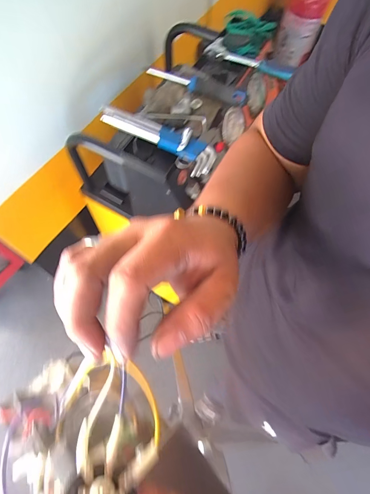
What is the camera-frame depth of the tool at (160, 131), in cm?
49.4
